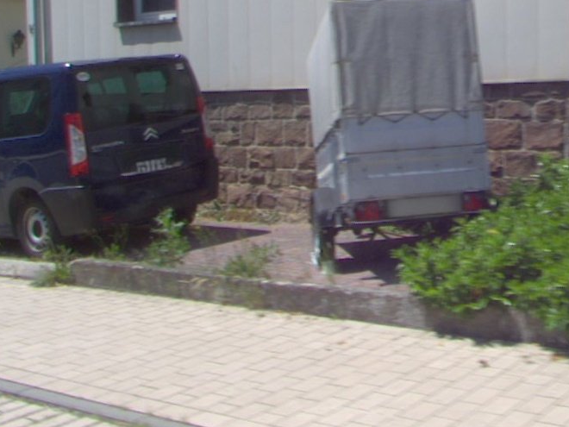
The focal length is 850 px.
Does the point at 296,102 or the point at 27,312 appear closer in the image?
the point at 27,312

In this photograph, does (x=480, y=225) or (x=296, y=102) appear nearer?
(x=480, y=225)

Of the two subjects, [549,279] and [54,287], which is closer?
[549,279]

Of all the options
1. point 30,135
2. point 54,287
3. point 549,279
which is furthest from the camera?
point 30,135

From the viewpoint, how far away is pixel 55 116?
28.1ft

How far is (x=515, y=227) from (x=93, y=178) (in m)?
4.33

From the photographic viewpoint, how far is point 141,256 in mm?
8628

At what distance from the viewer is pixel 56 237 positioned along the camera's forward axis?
8.90 meters

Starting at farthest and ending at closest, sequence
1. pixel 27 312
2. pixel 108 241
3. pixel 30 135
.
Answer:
1. pixel 108 241
2. pixel 30 135
3. pixel 27 312

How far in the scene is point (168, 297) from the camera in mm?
7415

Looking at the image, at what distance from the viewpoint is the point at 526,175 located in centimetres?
807

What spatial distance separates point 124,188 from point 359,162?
10.6ft

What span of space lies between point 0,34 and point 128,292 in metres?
15.0

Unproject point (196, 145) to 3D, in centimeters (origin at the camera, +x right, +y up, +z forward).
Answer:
(-90, 71, 945)

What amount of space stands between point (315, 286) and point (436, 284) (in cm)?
108

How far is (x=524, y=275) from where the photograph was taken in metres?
5.30

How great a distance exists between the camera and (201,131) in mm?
9486

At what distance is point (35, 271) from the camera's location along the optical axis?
28.1 ft

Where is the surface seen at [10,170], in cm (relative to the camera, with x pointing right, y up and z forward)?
(-263, 44, 917)

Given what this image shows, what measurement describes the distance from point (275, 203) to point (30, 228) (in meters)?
2.66

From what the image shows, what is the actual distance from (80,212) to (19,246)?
1.80 meters

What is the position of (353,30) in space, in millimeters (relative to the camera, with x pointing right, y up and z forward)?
(538, 1348, 6484)

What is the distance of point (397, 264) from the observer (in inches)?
283
